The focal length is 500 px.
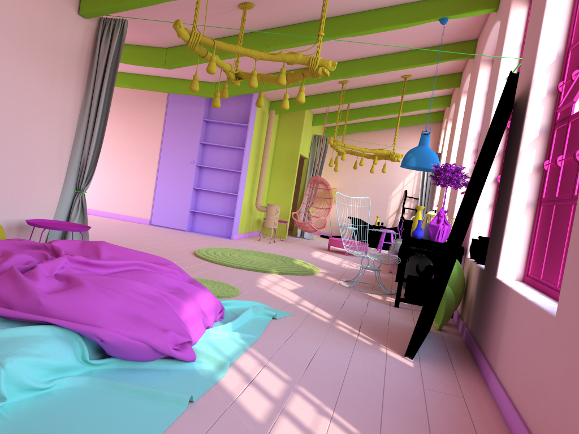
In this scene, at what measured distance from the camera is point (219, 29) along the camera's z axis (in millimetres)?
6863

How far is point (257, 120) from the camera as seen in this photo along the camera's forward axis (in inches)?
414

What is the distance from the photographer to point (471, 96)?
7787mm

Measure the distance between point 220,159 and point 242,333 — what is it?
712 cm

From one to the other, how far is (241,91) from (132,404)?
760 centimetres

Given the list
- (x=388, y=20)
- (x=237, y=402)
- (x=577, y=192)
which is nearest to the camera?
(x=237, y=402)

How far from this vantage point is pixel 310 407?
265 centimetres

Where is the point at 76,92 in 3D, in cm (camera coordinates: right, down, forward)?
(-237, -144, 558)

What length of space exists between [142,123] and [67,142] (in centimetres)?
514

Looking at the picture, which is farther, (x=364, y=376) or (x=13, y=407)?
(x=364, y=376)

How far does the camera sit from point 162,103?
34.2 feet

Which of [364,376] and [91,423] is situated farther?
[364,376]

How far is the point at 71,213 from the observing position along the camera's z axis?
568 cm

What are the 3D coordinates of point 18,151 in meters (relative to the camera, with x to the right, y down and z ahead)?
(-2.64, -0.69, 4.90)

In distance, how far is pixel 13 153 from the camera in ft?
15.9

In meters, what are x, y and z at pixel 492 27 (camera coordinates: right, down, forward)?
(2.72, -2.62, 6.73)

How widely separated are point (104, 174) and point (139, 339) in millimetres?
8799

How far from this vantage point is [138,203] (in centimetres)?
1058

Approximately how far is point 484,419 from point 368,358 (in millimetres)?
974

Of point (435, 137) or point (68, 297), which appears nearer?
point (68, 297)

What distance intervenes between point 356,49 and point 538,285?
19.1 ft

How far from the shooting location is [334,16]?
6.81 m

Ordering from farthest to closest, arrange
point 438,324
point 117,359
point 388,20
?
point 388,20 > point 438,324 > point 117,359
